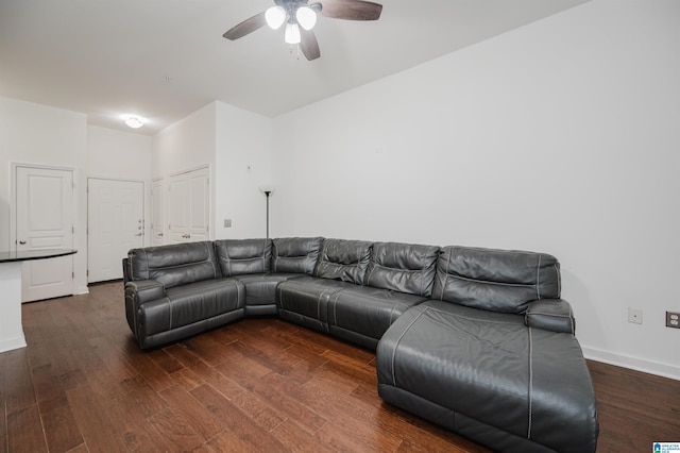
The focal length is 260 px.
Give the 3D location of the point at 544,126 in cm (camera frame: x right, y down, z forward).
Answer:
(186, -91, 240)

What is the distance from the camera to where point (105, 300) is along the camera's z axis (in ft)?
13.0

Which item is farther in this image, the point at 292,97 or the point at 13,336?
the point at 292,97

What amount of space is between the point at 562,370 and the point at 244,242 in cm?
351

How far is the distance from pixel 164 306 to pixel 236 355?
0.82 meters

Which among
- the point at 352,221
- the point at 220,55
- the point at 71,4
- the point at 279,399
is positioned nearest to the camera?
the point at 279,399

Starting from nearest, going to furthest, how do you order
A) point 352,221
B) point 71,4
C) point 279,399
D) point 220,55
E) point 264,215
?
point 279,399 < point 71,4 < point 220,55 < point 352,221 < point 264,215

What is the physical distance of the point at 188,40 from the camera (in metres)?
2.63

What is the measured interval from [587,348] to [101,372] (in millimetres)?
4002

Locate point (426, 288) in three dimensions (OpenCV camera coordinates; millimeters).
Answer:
(849, 609, 2590)

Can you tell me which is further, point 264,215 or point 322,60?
point 264,215

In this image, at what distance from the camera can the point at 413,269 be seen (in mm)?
2748

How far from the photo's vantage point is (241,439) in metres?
1.45

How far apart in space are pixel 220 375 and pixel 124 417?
58 centimetres

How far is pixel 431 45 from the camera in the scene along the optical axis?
272 cm

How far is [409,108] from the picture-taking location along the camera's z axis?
10.4 ft

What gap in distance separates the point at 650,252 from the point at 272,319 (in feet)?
11.6

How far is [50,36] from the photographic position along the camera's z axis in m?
2.54

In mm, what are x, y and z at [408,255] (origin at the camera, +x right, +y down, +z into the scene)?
(728, 310, 2807)

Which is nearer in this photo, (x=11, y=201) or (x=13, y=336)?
(x=13, y=336)

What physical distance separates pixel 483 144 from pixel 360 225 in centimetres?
174

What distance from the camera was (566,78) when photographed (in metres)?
2.30

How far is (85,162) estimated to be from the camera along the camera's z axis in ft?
14.5
